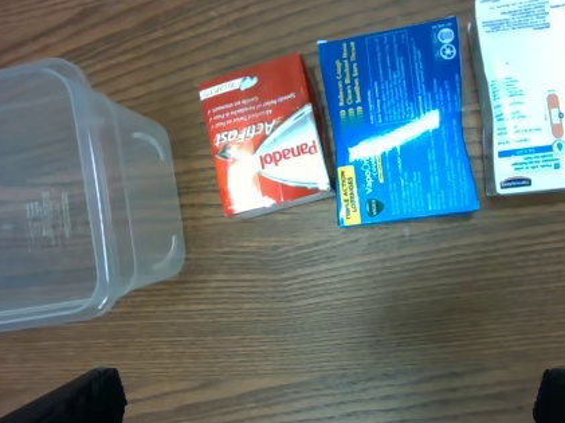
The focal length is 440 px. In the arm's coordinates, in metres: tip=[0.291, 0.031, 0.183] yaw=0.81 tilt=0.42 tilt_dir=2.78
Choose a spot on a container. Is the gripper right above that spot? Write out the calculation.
Container: at (39, 215)
Going straight down, the gripper lands at: (375, 276)
Error right in the picture ≈ -0.261 m
Error up in the picture ≈ 0.038 m
Picture right, in the arm's axes = (cos(yaw), sin(yaw)) = (cos(0.81), sin(0.81)) = (0.689, 0.724)
Picture up, in the arm's axes = (-sin(yaw), cos(yaw)) = (-0.724, 0.689)
Move = error right · picture right + error up · picture up = -0.261 · (0.689, 0.724) + 0.038 · (-0.724, 0.689) = (-0.207, -0.163) m
Goal = tip + move = (0.291, 0.031) + (-0.207, -0.163) = (0.084, -0.132) m
Length of the move = √((-0.207)² + (-0.163)²) = 0.263 m
Lined up (within 0.02 m)? 0.263 ≥ 0.02, so no
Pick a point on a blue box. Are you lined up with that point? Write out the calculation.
Blue box: at (391, 70)
Going straight down, the gripper lands at: (375, 276)
Error right in the picture ≈ 0.009 m
Error up in the picture ≈ 0.123 m
Picture right, in the arm's axes = (cos(yaw), sin(yaw)) = (cos(0.81), sin(0.81)) = (0.689, 0.724)
Picture up, in the arm's axes = (-sin(yaw), cos(yaw)) = (-0.724, 0.689)
Move = error right · picture right + error up · picture up = 0.009 · (0.689, 0.724) + 0.123 · (-0.724, 0.689) = (-0.083, 0.091) m
Goal = tip + move = (0.291, 0.031) + (-0.083, 0.091) = (0.208, 0.122) m
Length of the move = √((-0.083)² + 0.091²) = 0.123 m
Lined up (within 0.02 m)? 0.123 ≥ 0.02, so no
